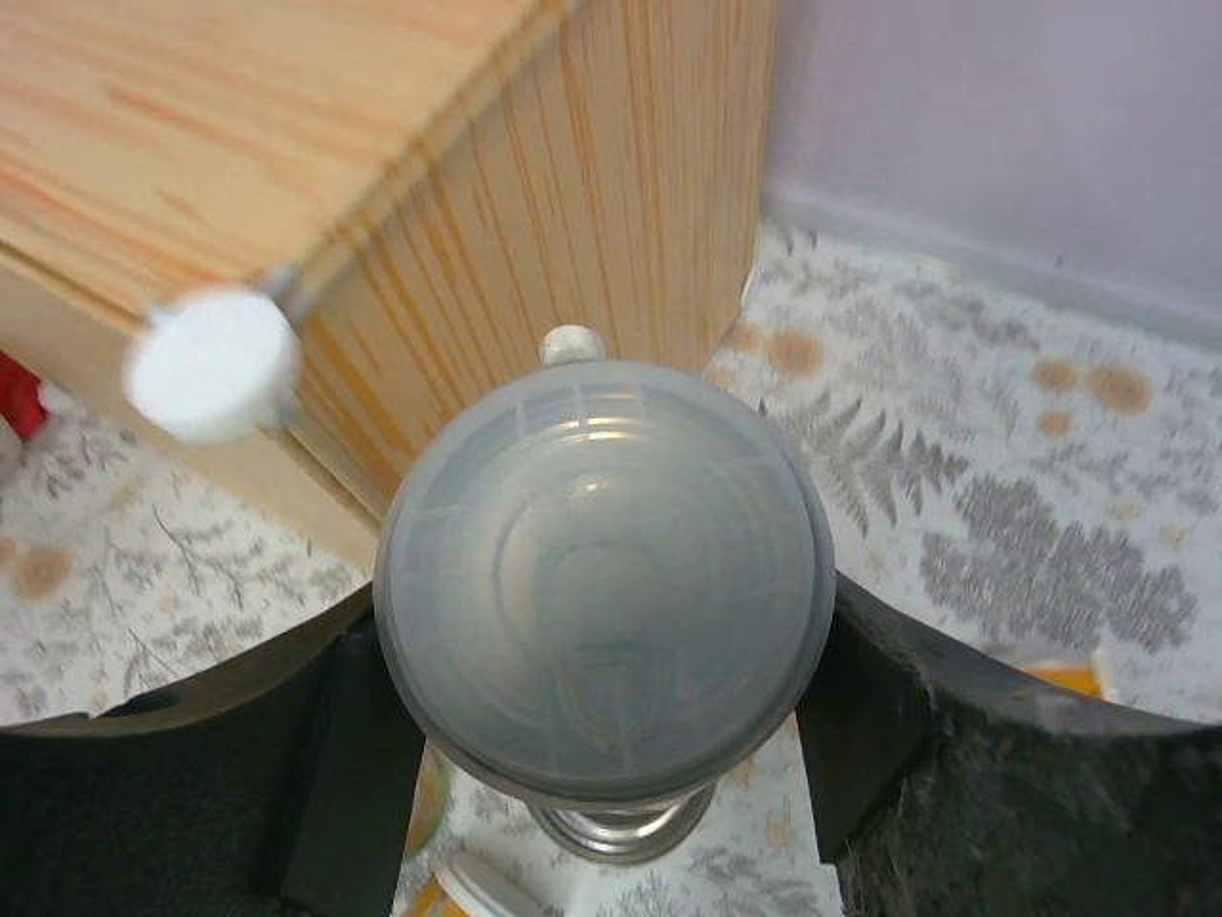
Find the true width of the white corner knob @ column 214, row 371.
around 3.9cm

